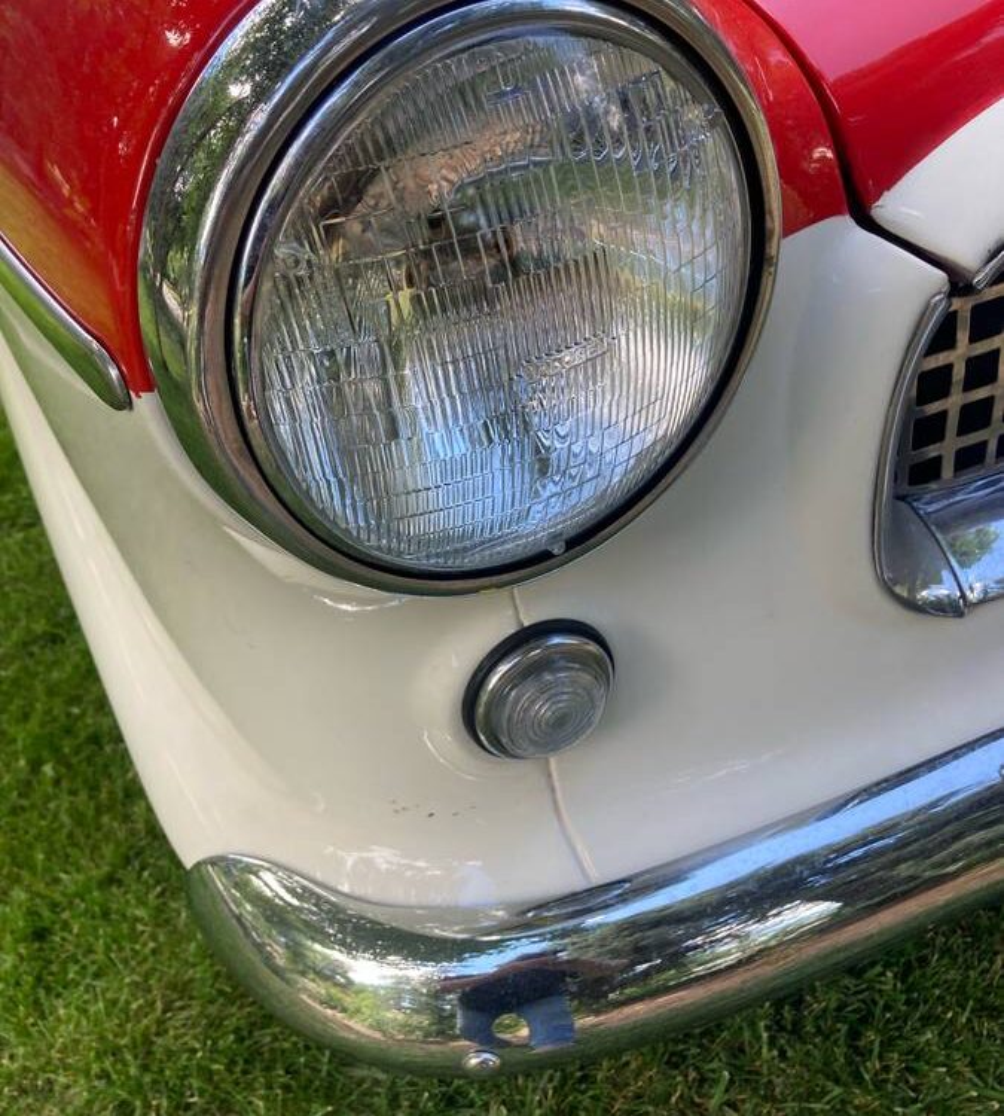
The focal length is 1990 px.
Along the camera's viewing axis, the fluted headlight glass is 57.1cm out.
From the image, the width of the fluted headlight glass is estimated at 17.3cm.
